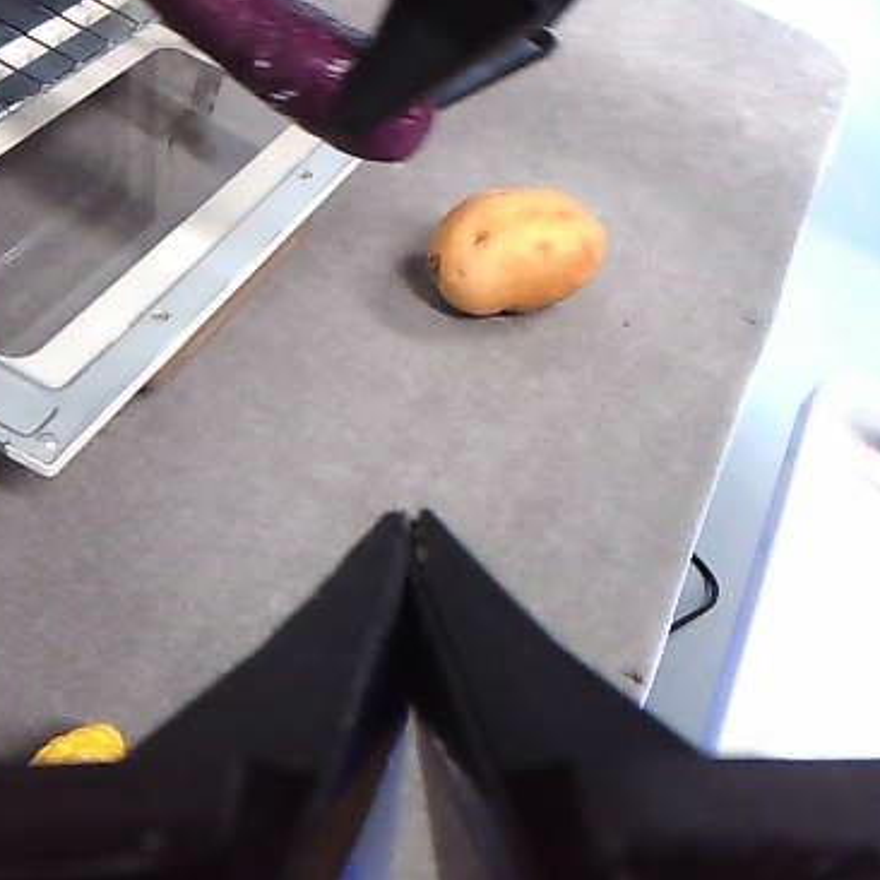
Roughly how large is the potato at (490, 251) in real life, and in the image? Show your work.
Actual span ≈ 8.9 cm
Edge pixels: (429, 251), (604, 251)
Span in pixels = 604 − 429 = 175 px
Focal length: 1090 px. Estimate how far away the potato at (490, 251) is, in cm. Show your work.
Distance = focal length × actual span ÷ span in pixels = 1090 × 8.9 ÷ 175 = 55.4 cm
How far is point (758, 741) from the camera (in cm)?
43.5
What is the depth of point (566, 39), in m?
0.771
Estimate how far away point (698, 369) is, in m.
0.572
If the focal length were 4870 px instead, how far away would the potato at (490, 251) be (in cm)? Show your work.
Distance = focal length × actual span ÷ span in pixels = 4870 × 8.9 ÷ 175 = 247.7 cm
